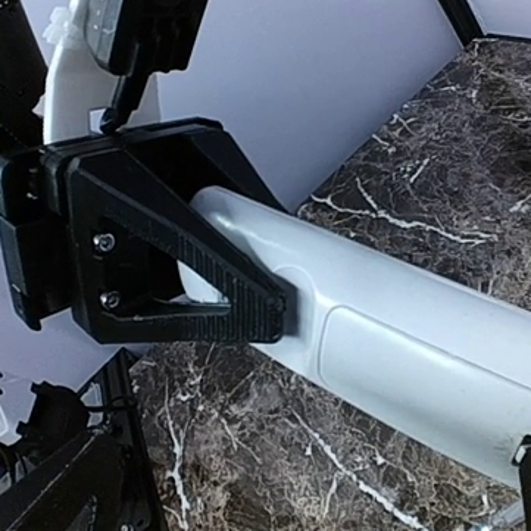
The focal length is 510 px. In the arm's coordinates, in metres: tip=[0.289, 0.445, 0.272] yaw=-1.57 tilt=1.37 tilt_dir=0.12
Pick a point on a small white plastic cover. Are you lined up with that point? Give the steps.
Small white plastic cover: at (455, 366)
Where the gripper would land if it went straight down: below the image
Offset right in the image ≈ 0.028 m
Offset up in the image ≈ 0.020 m
Image right, in the arm's axes = (cos(yaw), sin(yaw)) = (cos(-1.57), sin(-1.57)) = (0.001, -1.000)
Image up, in the arm's axes = (-sin(yaw), cos(yaw)) = (1.000, 0.001)
Move = offset right * image right + offset up * image up = 0.028 * (0.001, -1.000) + 0.020 * (1.000, 0.001) = (0.020, -0.028) m
Target = tip + move = (0.289, 0.445) + (0.020, -0.028) = (0.309, 0.417) m
Distance to move = sqrt(0.020^2 + (-0.028)^2) = 0.034 m
Lined up (within 0.02 m)? 0.034 >= 0.02, so no
